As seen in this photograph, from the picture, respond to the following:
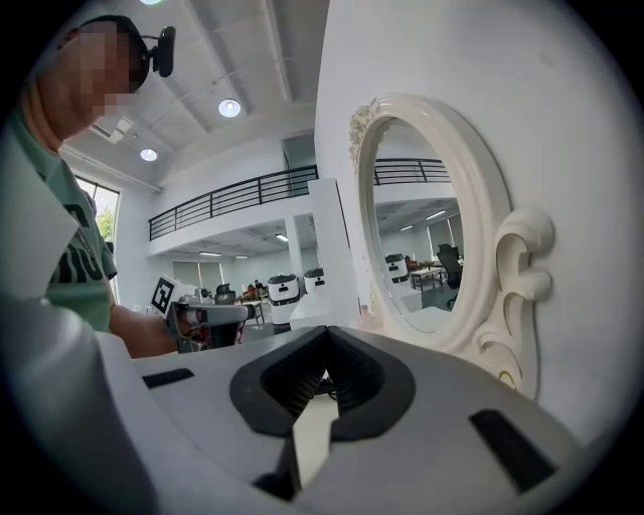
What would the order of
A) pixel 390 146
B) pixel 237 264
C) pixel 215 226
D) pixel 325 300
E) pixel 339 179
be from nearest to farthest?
pixel 390 146
pixel 339 179
pixel 325 300
pixel 215 226
pixel 237 264

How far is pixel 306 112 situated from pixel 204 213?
4.290 metres

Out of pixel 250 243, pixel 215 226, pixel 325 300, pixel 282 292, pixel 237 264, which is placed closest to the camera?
pixel 325 300

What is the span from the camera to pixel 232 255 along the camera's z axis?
5.202 m

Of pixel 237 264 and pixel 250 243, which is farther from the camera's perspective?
pixel 237 264

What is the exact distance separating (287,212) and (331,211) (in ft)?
8.050

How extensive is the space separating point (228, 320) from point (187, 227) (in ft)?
17.216

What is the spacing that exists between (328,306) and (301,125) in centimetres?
484.6

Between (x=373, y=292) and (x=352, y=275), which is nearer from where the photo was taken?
(x=373, y=292)

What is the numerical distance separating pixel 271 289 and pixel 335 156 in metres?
2.314

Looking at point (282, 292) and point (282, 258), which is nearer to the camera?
point (282, 292)

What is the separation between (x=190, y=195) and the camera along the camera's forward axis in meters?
3.676

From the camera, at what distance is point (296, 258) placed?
338.6 centimetres

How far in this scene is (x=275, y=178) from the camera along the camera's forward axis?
3669 mm

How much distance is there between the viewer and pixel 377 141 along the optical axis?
0.399 metres

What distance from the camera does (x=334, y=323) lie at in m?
1.218

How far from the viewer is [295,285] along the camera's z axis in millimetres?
2731

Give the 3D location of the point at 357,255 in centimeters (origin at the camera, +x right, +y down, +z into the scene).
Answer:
(23.7, 1.8, 105.0)

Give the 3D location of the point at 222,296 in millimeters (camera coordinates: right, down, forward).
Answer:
(-1782, 757, 2341)

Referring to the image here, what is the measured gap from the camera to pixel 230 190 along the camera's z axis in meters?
3.682

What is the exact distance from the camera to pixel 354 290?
1234 millimetres

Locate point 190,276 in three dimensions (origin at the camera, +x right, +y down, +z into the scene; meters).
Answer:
(-5.402, 0.924, 4.967)

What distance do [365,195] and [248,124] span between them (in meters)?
5.509
